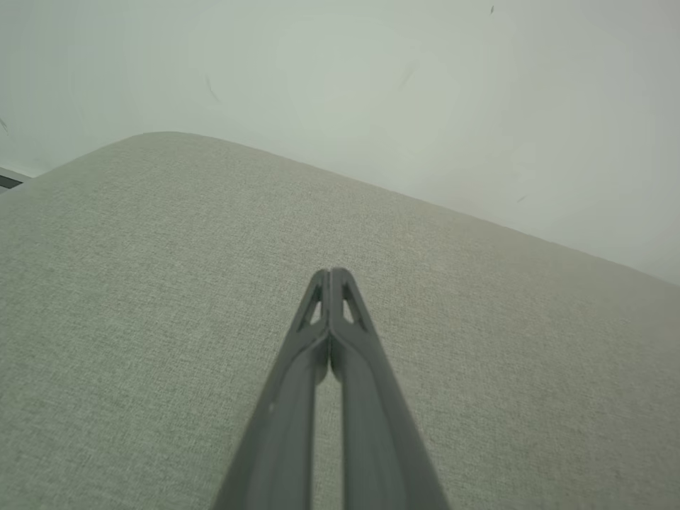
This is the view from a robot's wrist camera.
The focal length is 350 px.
Q: I need to know which of the surface at (418, 190) and the surface at (149, 327) is farther from the camera.
A: The surface at (418, 190).
Q: Please give distance of the surface at (418, 190) from the surface at (344, 190). Round it.
A: 28 centimetres.
Q: Say whether the surface at (613, 279) sits closer to the lens than the surface at (609, 475) does. Yes or no?
A: No.
Q: From where the camera stands, is the surface at (344, 190) or the surface at (105, 379) closer?
A: The surface at (105, 379).
Q: Does the surface at (598, 337) fall at a range of less than 20 centimetres from the camera? Yes or no?
A: No.
